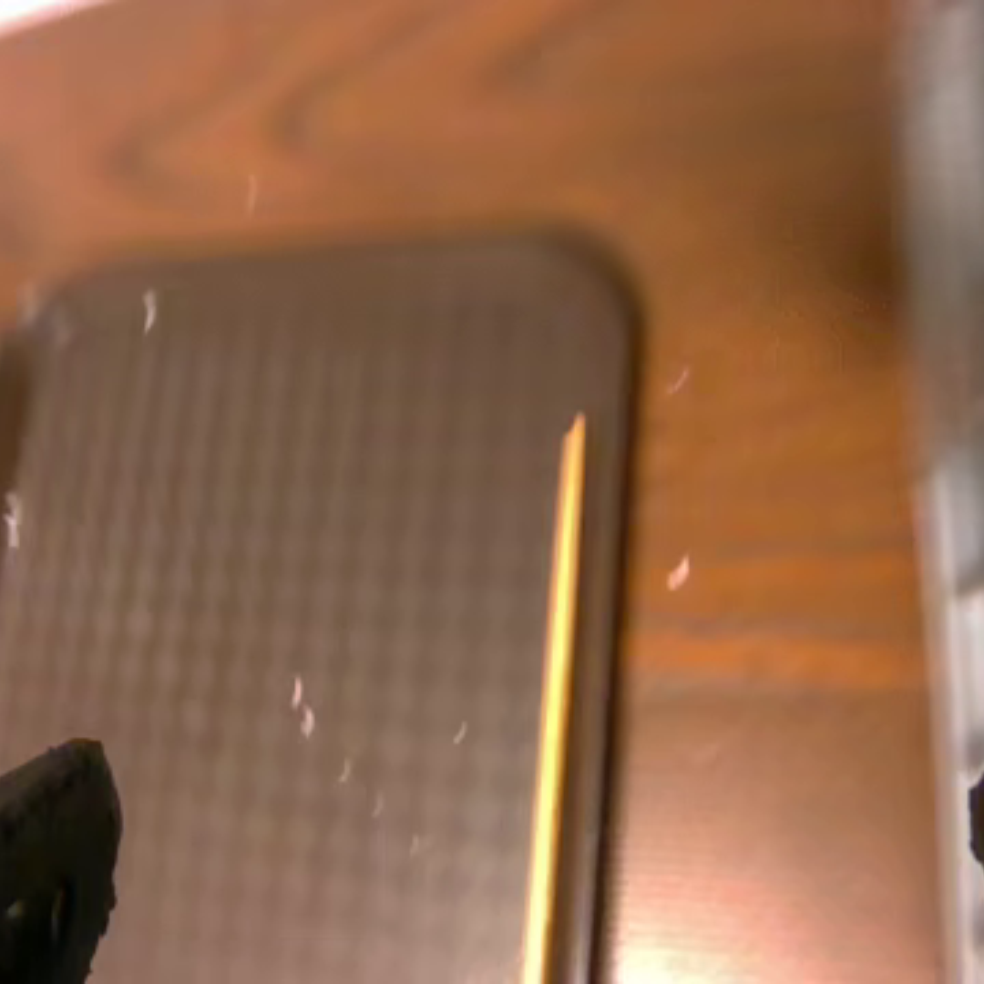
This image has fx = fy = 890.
The approach depth from the fingertips to the chopstick near (x=558, y=643) is about 7.3 in.
The left/right gap between the gripper fingers and the chopstick near (x=558, y=643) measures 0.3 in right.
